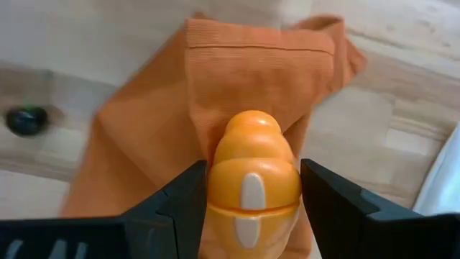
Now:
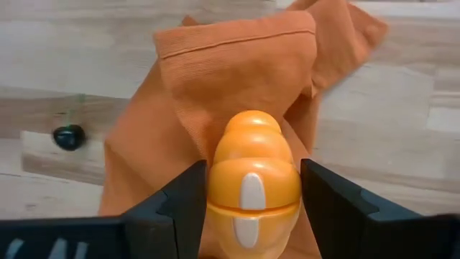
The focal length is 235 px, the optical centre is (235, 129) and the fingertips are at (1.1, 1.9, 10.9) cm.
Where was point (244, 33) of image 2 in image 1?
[271, 41]
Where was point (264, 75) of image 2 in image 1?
[283, 83]
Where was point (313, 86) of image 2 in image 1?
[316, 100]
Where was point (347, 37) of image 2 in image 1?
[341, 63]
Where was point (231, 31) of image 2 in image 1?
[260, 36]
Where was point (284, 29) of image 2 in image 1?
[308, 46]
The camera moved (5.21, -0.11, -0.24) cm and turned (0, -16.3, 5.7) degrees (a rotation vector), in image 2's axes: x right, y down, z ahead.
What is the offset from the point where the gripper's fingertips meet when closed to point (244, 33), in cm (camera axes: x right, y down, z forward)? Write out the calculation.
Same point in image 1: (271, 41)
Lens distortion: small
Corrected for the turn = (271, 41) rotated by (0, 16.3, -5.7) degrees = (334, 27)
Disparity in x = 334 − 244 = 90 px
Pixels from centre = 334 − 235 = 99 px
Depth = (focal length × move right − pixels from centre × move ahead) / disparity = (235 × 5.21 − 99 × (-0.24)) / 90 = (1224.35 − (-23.76)) / 90 = 1248.11 / 90 = 13.9 cm
Right of the camera = (x − centre x) × depth / focal length = (244 − 235) × 13.9 / 235 = 0.5 cm
Down from the camera = (y − centre y) × depth / focal length = (33 − 129) × 13.9 / 235 = -5.7 cm
Offset = (right, down, depth) − fingertips = (0.5, -5.7, 13.9) − (1.1, 1.9, 10.9) = (-0.6, -7.6, 3.0) cm
Between the fingers? no
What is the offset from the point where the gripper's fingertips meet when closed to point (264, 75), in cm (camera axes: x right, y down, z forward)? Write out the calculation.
Same point in image 1: (283, 83)
Lens distortion: small
Corrected for the turn = (283, 83) rotated by (0, 16.3, -5.7) degrees = (353, 70)
Disparity in x = 353 − 264 = 89 px
Pixels from centre = 353 − 235 = 118 px
Depth = (focal length × move right − pixels from centre × move ahead) / disparity = (235 × 5.21 − 118 × (-0.24)) / 89 = (1224.35 − (-28.32)) / 89 = 1252.67 / 89 = 14.1 cm
Right of the camera = (x − centre x) × depth / focal length = (264 − 235) × 14.1 / 235 = 1.7 cm
Down from the camera = (y − centre y) × depth / focal length = (75 − 129) × 14.1 / 235 = -3.2 cm
Offset = (right, down, depth) − fingertips = (1.7, -3.2, 14.1) − (1.1, 1.9, 10.9) = (0.6, -5.1, 3.2) cm
Between the fingers? no
